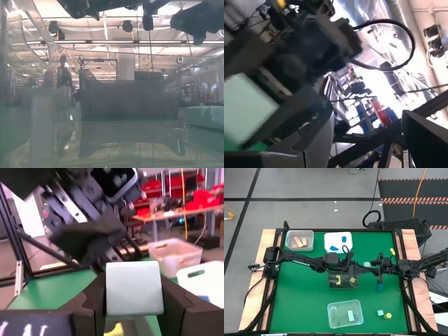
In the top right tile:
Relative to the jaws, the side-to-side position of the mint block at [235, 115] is 7.4 cm to the left.
